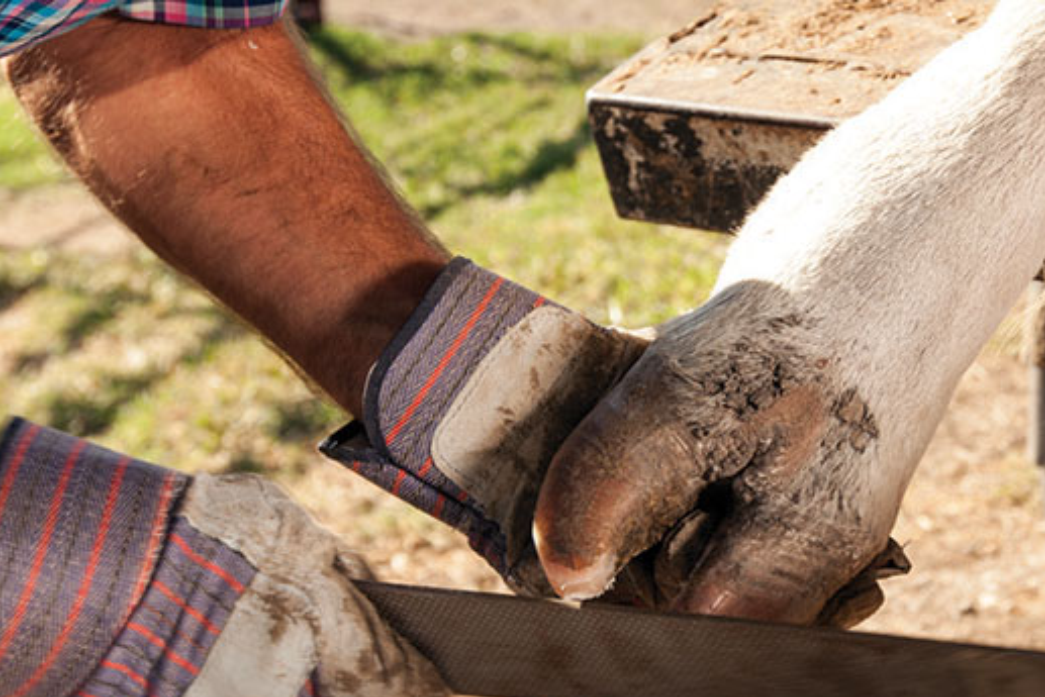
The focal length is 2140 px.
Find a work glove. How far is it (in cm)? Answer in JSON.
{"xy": [508, 441], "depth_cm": 91.9}
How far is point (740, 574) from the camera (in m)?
0.85
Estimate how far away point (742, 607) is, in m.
0.85
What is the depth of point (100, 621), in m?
0.87
